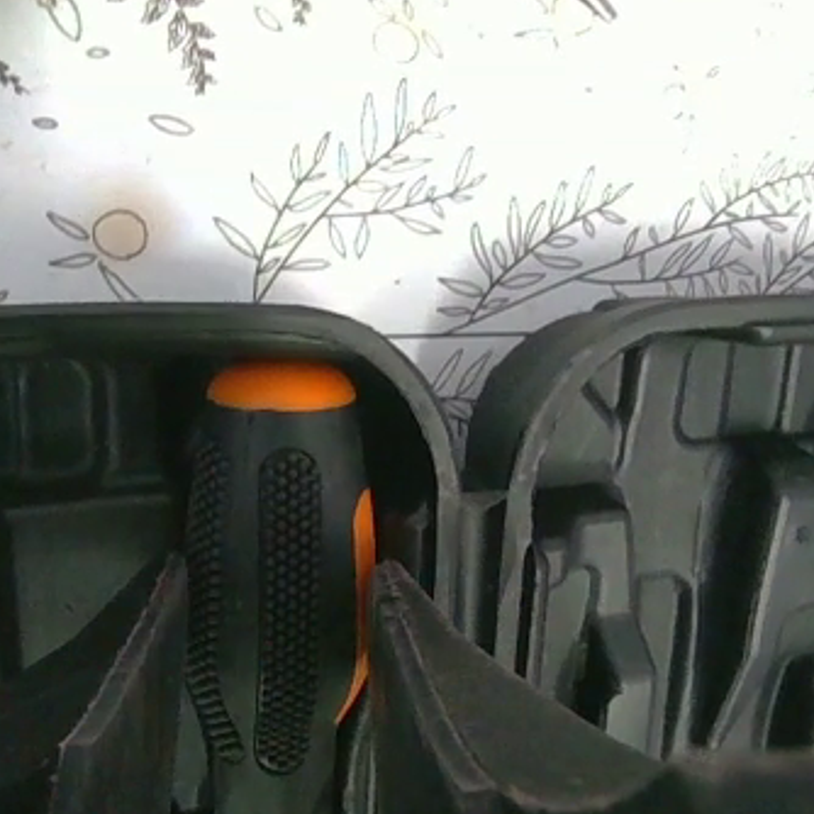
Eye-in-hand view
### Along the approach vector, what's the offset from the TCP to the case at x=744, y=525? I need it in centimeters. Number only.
3.2

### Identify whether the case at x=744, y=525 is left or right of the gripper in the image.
right

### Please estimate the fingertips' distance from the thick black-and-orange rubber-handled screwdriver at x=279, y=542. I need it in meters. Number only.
0.013

